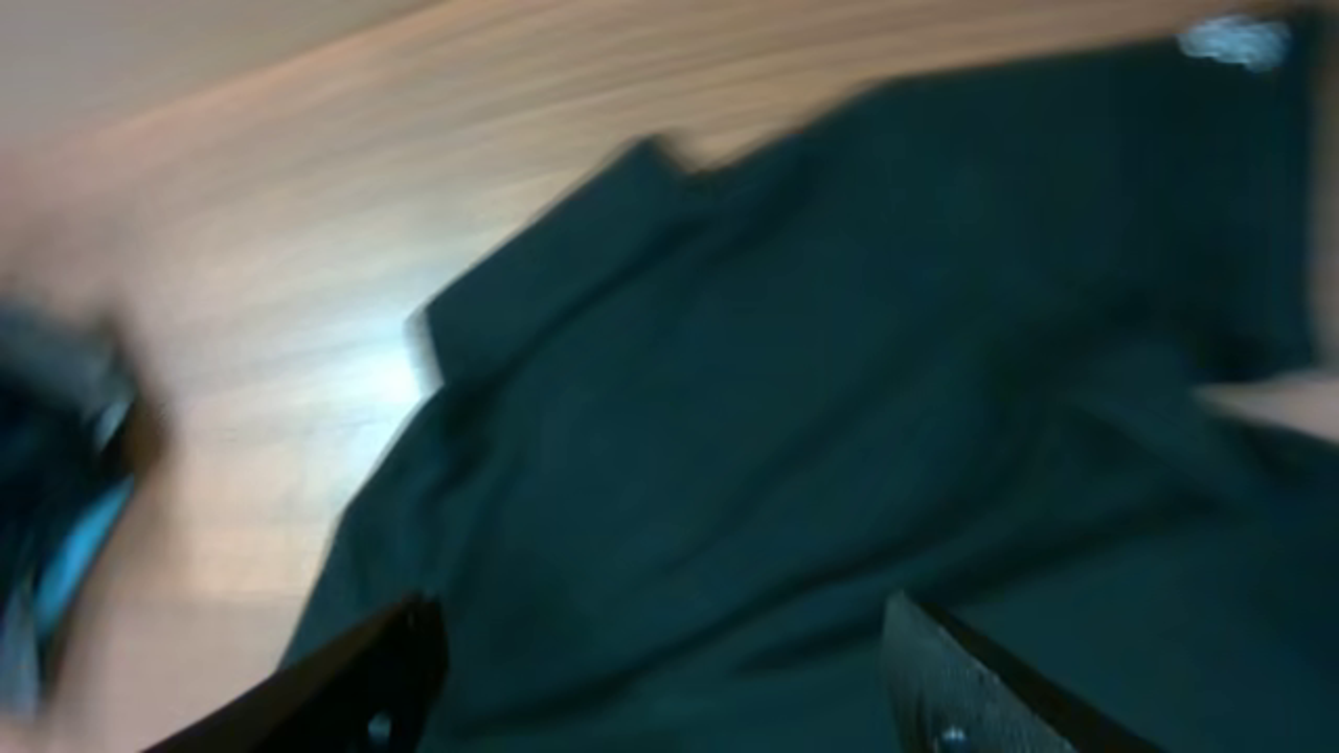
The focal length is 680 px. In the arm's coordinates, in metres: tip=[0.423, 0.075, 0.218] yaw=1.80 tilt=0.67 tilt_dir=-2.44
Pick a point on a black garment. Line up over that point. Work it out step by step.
Black garment: at (825, 362)
Going straight down, the gripper lands at: (834, 529)
Gap right in the image ~ -0.002 m
Gap up in the image ~ 0.076 m
Image right, in the arm's axes = (cos(yaw), sin(yaw)) = (cos(1.80), sin(1.80)) = (-0.227, 0.974)
Image up, in the arm's axes = (-sin(yaw), cos(yaw)) = (-0.974, -0.227)
Move = gap right * image right + gap up * image up = -0.002 * (-0.227, 0.974) + 0.076 * (-0.974, -0.227) = (-0.074, -0.019) m
New position = tip + move = (0.423, 0.075) + (-0.074, -0.019) = (0.349, 0.056) m
Distance to move = sqrt((-0.074)**2 + (-0.019)**2) = 0.076 m
Lined up before moving (within 0.02 m)? 0.076 >= 0.02, so no
